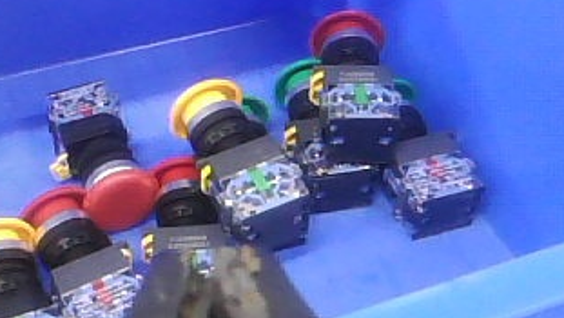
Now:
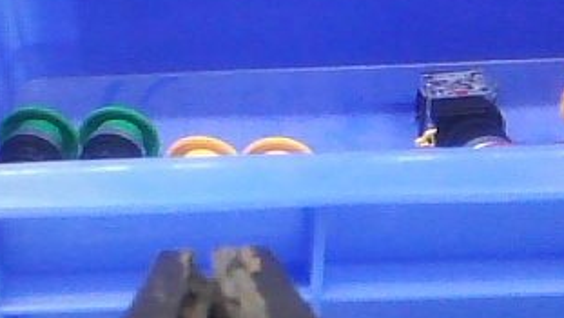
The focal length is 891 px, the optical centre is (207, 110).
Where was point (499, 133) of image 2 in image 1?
[125, 154]
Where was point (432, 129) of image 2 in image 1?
[64, 154]
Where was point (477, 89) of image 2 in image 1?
[101, 106]
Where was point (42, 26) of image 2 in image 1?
out of view
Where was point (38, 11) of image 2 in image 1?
out of view
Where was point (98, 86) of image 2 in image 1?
out of view
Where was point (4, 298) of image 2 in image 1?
out of view
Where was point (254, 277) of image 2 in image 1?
on the gripper
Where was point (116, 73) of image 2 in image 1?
out of view
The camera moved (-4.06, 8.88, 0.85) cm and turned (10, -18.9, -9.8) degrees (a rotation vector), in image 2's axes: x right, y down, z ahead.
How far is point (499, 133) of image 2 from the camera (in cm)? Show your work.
Match in image 1: (125, 154)
Lens distortion: small
With the camera's turn undone = (125, 154) rotated by (-10, 18.9, 9.8) degrees = (403, 327)
Shift in y = 327 - 133 = 194 px
Pixels from centre = 327 - 110 = 217 px
Depth = (focal length * move down - pixels from centre * move ahead) / shift = (891 * 8.88 - 217 * 0.85) / 194 = (7912.08 - 184.45) / 194 = 7727.63 / 194 = 39.8 cm
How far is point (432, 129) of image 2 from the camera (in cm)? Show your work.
Match in image 1: (64, 154)
Lens distortion: small
With the camera's turn undone = (64, 154) rotated by (-10, 18.9, 9.8) degrees = (341, 313)
Shift in y = 313 - 129 = 184 px
Pixels from centre = 313 - 110 = 203 px
Depth = (focal length * move down - pixels from centre * move ahead) / shift = (891 * 8.88 - 203 * 0.85) / 184 = (7912.08 - 172.55) / 184 = 7739.53 / 184 = 42.1 cm
